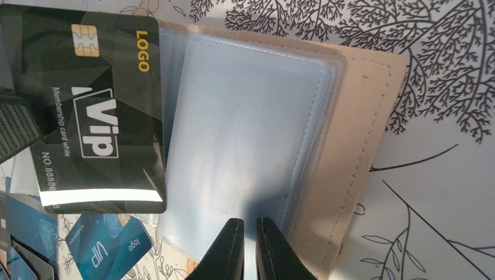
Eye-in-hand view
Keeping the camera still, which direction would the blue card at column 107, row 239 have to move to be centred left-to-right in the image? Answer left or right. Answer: right
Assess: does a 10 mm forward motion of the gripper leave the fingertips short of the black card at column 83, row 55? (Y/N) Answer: Y.
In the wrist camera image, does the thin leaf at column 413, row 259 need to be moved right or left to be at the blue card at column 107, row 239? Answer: left
